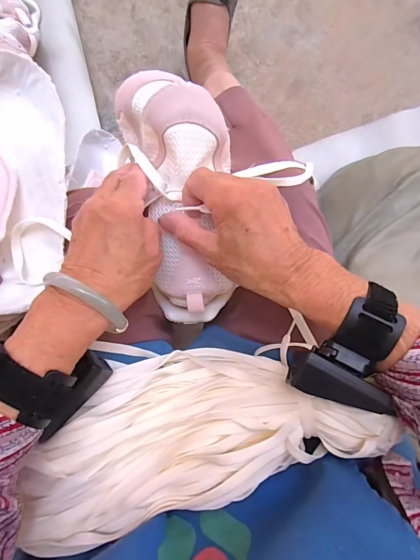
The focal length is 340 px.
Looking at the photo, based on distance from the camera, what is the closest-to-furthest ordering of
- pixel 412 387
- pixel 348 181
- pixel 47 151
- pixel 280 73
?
pixel 412 387
pixel 47 151
pixel 348 181
pixel 280 73

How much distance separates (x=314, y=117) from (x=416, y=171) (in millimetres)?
269

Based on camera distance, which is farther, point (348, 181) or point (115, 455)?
point (348, 181)

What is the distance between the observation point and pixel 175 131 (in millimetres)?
266

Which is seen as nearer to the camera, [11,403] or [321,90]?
[11,403]

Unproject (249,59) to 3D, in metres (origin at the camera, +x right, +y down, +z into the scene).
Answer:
(0.079, -0.446, 0.682)

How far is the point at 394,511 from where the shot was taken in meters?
0.211

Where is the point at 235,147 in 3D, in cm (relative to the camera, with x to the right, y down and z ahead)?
(3.0, -15.7, 40.0)

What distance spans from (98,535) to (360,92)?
0.862 meters

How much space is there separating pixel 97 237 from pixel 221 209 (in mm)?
89

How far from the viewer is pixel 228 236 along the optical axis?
244mm

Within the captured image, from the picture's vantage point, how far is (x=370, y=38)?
725 millimetres

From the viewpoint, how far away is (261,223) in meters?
0.242

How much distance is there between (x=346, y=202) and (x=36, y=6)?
0.620 meters

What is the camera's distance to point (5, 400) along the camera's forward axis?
197 mm

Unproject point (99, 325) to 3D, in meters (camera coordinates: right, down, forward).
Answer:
(-0.074, 0.031, 0.227)

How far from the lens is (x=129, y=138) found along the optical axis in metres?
0.348

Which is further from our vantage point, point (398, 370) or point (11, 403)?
point (398, 370)

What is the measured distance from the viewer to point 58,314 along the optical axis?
0.716 ft

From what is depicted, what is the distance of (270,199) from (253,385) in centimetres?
14.9

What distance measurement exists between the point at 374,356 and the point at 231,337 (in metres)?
0.159

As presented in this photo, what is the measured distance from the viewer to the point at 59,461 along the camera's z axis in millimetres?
251

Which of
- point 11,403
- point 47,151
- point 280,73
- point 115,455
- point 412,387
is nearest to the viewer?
point 11,403
